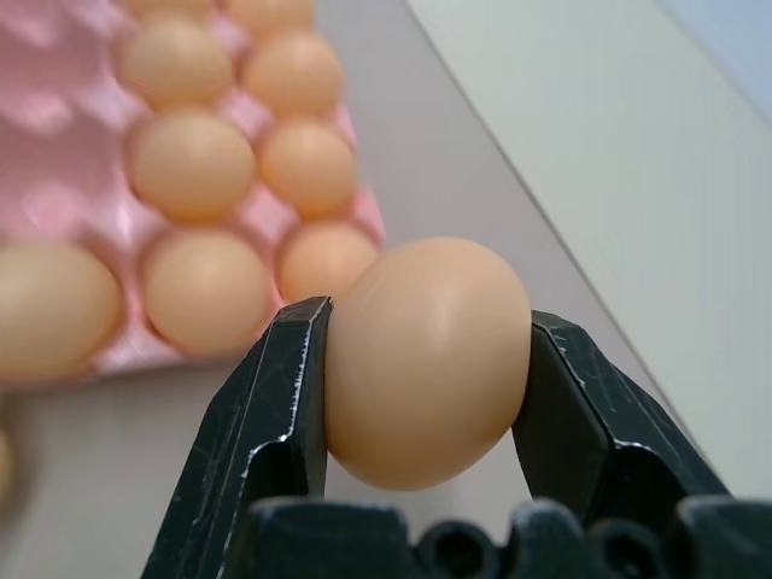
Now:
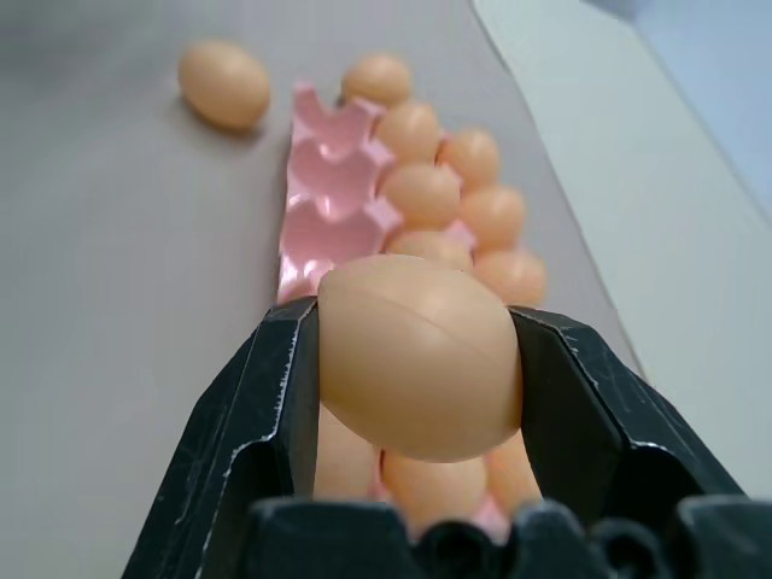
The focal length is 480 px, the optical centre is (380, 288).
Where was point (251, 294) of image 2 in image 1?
out of view
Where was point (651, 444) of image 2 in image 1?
on the gripper
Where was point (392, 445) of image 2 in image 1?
moved
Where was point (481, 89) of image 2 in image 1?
out of view
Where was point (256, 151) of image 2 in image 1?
out of view
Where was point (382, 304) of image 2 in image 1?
moved
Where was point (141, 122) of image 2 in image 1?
out of view
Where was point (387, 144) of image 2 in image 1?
out of view
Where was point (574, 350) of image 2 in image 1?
on the gripper
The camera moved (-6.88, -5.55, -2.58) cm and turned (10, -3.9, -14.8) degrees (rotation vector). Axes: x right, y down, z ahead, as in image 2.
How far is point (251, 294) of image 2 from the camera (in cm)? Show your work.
Match in image 1: out of view, so can't triangulate
Estimated depth ≈ 22.0 cm
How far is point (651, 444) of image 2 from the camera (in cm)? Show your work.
Match in image 1: it moves with the camera, so can't triangulate
Estimated depth ≈ 6.0 cm
